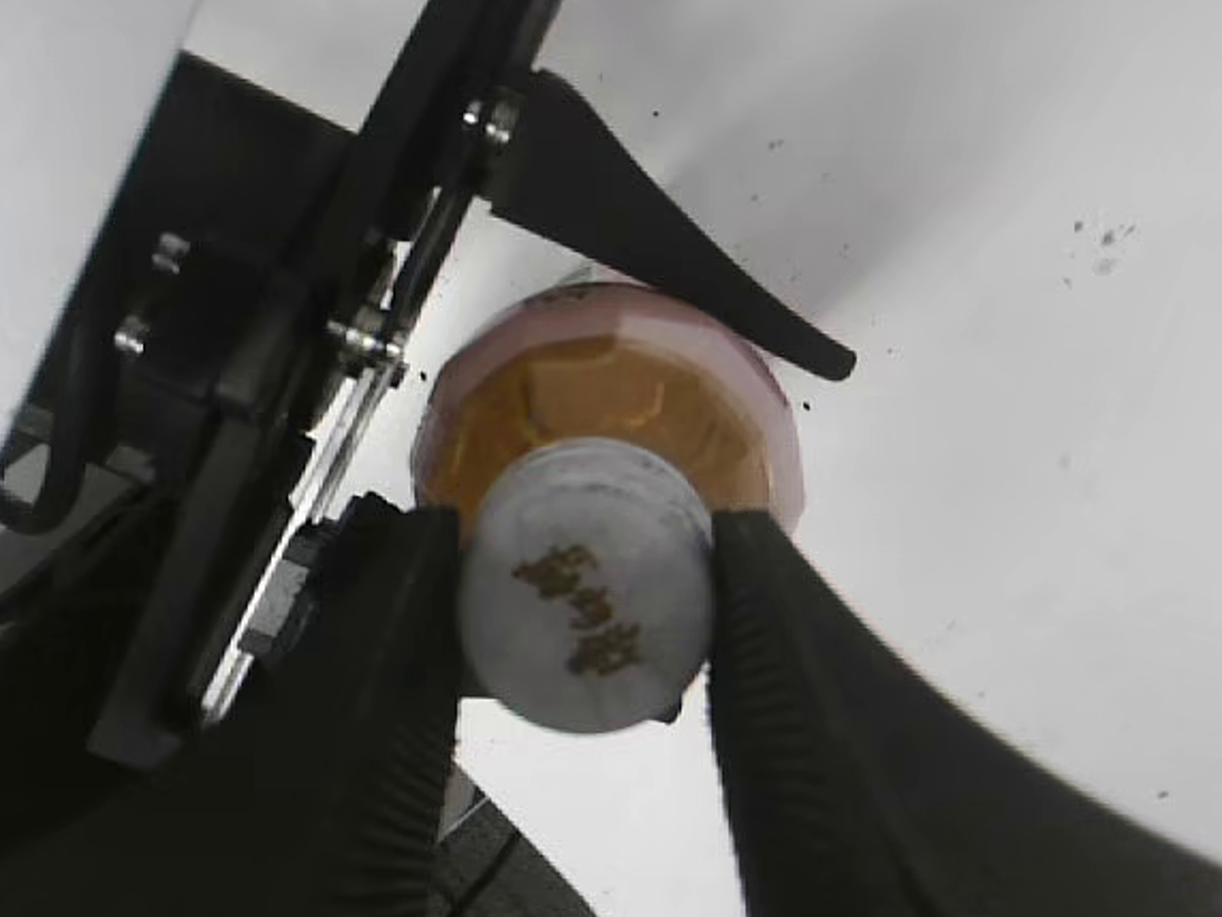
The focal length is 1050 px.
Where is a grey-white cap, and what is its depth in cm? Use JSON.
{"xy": [584, 595], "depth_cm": 10.9}
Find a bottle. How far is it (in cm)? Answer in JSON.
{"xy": [607, 417], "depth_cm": 14.5}
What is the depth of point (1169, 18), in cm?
29.7
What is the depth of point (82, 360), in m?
0.142
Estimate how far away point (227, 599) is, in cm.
17.5
